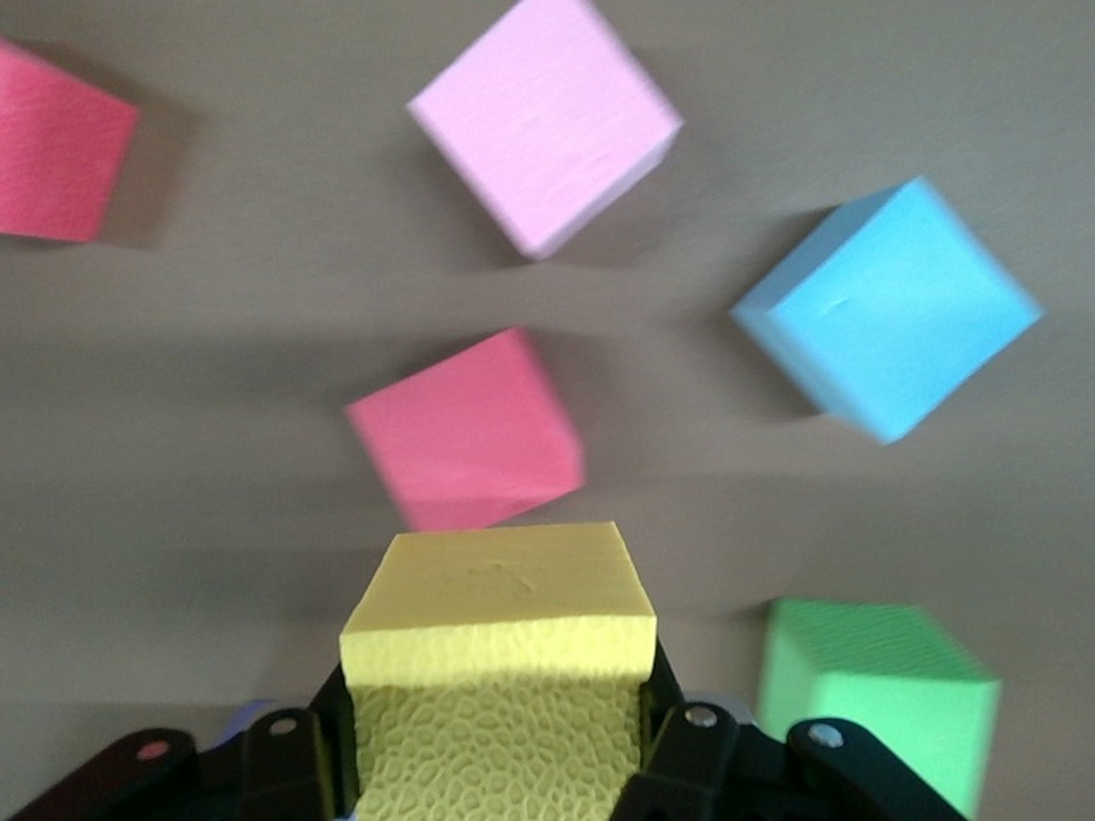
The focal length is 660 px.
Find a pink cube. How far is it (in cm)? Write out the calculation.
Position in the image: (543, 117)
Edge pixels: (467, 185), (627, 50)
Size in pixels = √((627 − 467)² + (185 − 50)²) = 209 px
Physical size ≈ 6.3 cm
Depth = focal length × physical size / size in pixels = 660 × 6.3 / 209 = 19.9 cm
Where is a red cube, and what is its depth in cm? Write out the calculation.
Position in the image: (467, 430)
Edge pixels: (434, 365), (507, 516)
Size in pixels = √((507 − 434)² + (516 − 365)²) = 168 px
Physical size ≈ 5.7 cm
Depth = focal length × physical size / size in pixels = 660 × 5.7 / 168 = 22.4 cm
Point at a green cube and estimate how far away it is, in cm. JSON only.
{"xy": [873, 693], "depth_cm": 23.4}
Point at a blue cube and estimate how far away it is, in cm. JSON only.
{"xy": [888, 308], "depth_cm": 21.6}
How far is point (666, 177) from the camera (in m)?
0.263
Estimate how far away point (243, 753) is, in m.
0.106
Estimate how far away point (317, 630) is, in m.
0.304
